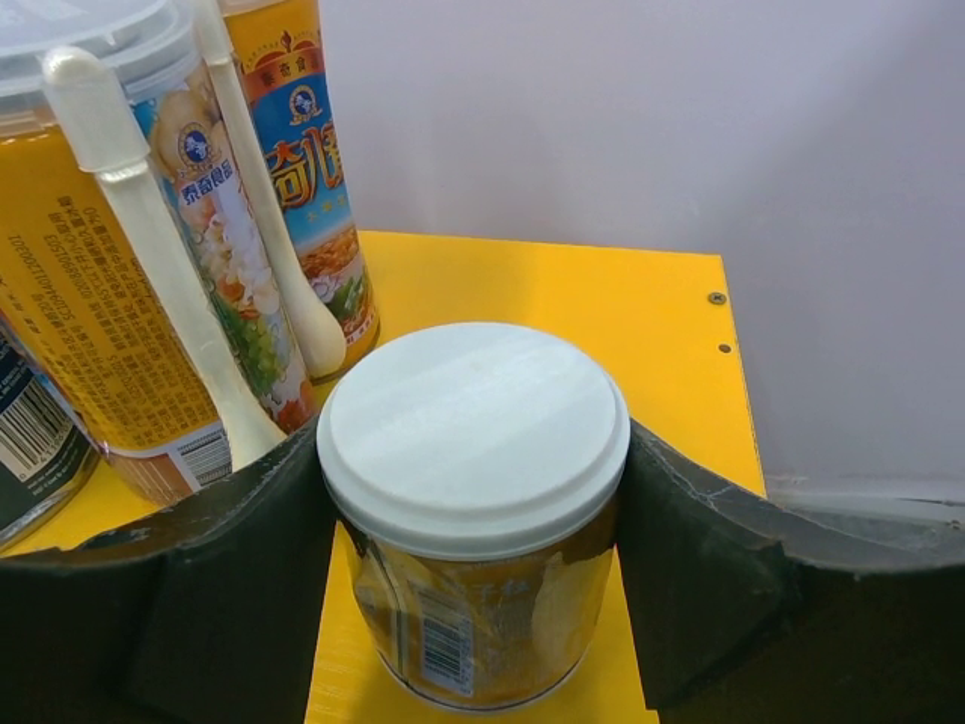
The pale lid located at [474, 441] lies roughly 41 mm from the fingertips.
